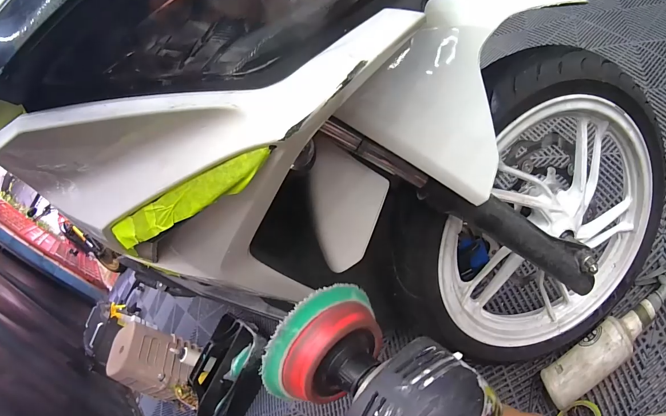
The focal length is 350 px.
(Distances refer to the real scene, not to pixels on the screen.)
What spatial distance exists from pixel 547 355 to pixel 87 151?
727 millimetres

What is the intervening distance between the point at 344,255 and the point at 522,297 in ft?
1.534

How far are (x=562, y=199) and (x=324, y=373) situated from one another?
1.330 feet

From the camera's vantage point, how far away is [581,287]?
1.166ft

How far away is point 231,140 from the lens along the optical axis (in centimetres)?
14.7

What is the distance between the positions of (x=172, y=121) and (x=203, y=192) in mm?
38

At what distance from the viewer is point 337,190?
0.347 meters

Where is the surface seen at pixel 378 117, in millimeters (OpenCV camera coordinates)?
(36, -70, 267)

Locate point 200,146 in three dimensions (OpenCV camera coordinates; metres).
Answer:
(-0.060, -0.028, 0.150)

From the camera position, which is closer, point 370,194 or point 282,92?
point 282,92

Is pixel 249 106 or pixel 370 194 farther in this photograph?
pixel 370 194

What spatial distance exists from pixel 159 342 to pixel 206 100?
1.246 m

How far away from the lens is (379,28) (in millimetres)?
146

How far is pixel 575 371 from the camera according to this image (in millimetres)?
401

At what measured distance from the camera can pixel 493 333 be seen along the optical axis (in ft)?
1.519

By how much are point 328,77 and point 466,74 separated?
16.5 centimetres

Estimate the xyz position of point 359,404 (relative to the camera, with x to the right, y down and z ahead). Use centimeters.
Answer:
(1.5, 9.2, 14.7)

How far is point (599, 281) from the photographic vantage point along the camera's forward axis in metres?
0.454

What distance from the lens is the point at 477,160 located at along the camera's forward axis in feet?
0.886

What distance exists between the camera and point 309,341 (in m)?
0.181
